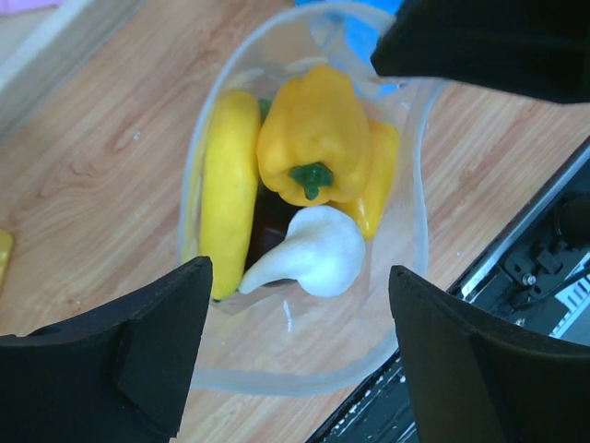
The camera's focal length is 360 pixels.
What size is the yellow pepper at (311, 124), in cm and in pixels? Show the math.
Physical size: about 8.3 cm
Edges: (306, 74), (319, 204)
Apparent size = sqrt((319 - 306)^2 + (204 - 74)^2) = 131 px
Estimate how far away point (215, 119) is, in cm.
22.7
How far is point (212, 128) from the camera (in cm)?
22.7
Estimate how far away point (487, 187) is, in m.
0.41
